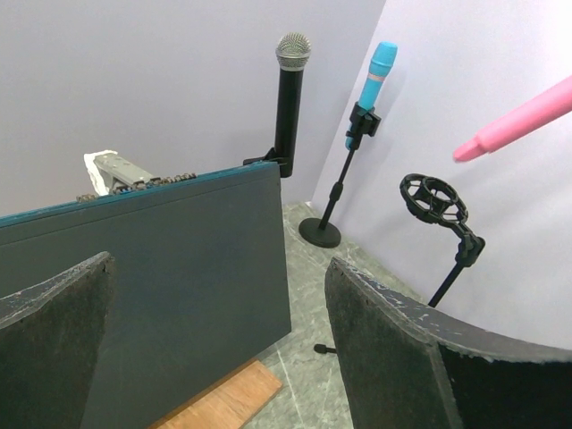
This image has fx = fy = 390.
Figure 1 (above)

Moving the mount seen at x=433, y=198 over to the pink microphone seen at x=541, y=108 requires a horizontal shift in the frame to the right.
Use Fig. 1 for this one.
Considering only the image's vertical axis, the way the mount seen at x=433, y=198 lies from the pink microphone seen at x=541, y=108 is down.
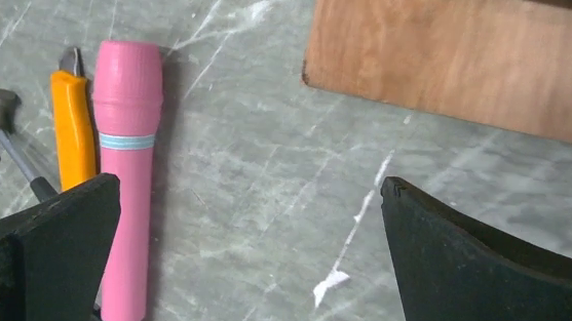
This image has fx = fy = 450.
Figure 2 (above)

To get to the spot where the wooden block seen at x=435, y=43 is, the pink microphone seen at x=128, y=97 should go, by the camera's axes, 177 millimeters right, 26 millimeters up and 48 millimeters back.
